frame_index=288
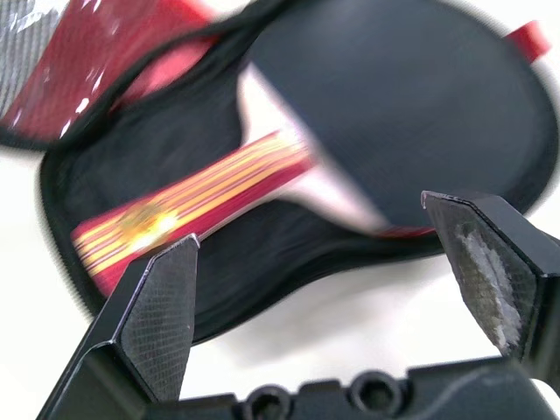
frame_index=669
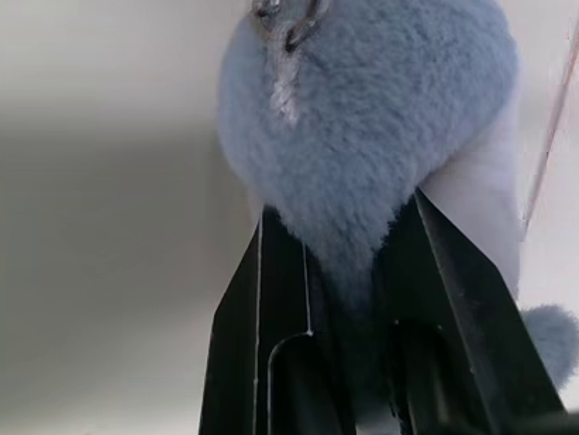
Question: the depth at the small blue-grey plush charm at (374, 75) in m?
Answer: Approximately 0.070 meters.

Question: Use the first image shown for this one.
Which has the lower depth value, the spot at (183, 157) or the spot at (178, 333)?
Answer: The spot at (178, 333) is nearer.

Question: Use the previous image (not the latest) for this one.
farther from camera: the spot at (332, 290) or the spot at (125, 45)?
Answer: That would be the spot at (125, 45).

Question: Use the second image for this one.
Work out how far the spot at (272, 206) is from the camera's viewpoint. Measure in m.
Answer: Looks like 0.073 meters.

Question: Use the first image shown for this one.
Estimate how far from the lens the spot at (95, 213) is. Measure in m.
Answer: 0.142 meters or so.

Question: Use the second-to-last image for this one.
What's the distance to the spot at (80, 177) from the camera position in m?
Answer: Maybe 0.150 meters.

